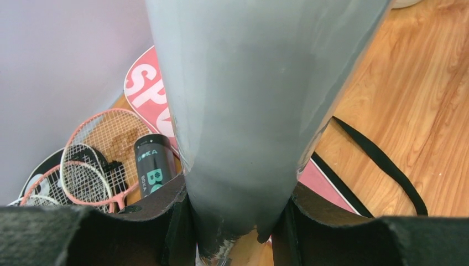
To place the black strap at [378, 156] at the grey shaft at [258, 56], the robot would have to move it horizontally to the left in the image.
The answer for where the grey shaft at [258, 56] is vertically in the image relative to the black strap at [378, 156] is up.
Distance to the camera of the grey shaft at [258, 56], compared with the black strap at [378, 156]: closer.
